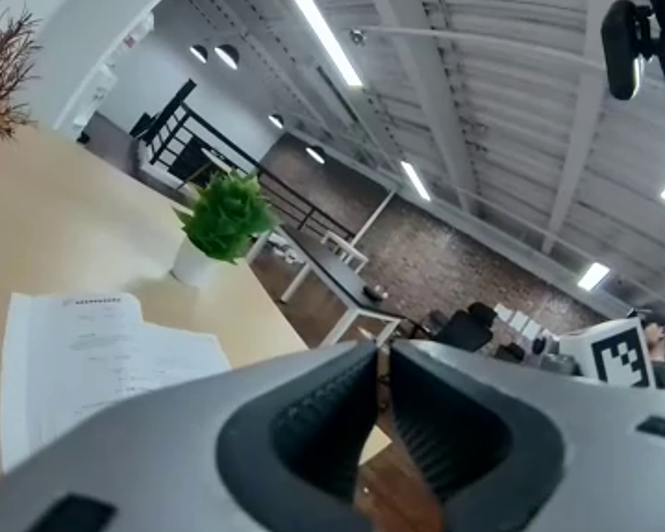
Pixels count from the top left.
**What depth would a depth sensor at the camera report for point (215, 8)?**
3.62 m.

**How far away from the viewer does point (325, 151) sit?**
4.95 m.

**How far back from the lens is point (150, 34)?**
3.48 m.

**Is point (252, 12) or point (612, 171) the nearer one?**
Point (612, 171).

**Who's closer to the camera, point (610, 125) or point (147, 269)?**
Point (147, 269).

